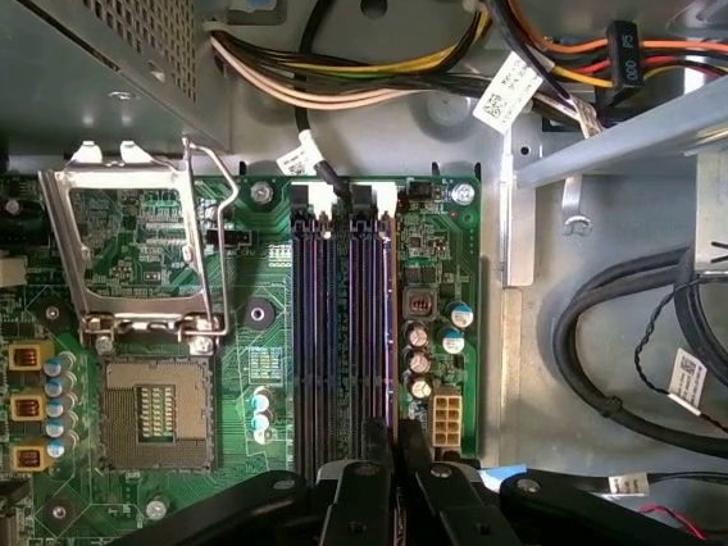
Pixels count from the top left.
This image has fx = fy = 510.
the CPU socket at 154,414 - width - 4 cm
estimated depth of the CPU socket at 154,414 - 18 cm
